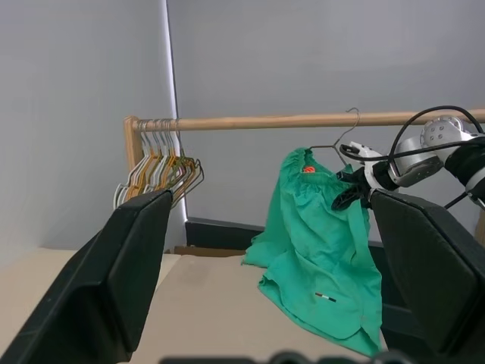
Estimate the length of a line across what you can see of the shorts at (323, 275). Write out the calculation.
True span ≈ 22.3 cm
Opposite edges: (302, 327), (354, 202)
Span in the image = √((354 − 302)² + (327 − 202)²) = 135 px
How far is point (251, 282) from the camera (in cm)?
59.5
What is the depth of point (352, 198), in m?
0.514
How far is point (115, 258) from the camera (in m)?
0.065
